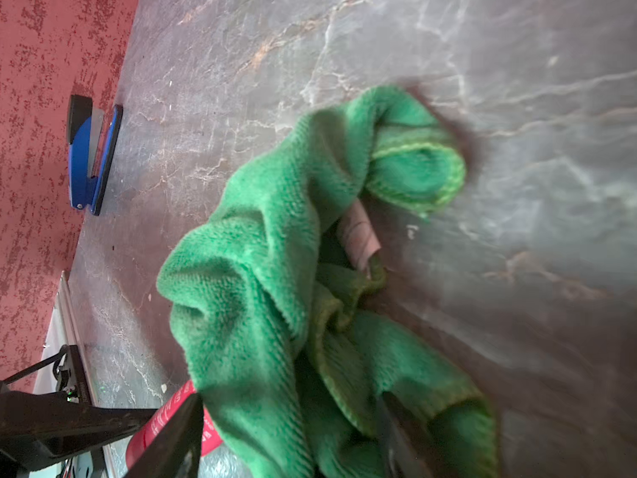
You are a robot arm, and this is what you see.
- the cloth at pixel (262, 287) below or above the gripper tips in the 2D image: above
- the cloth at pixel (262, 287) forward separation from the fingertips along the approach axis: 1.2 centimetres
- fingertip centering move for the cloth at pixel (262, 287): left 0.9 centimetres and up 3.9 centimetres
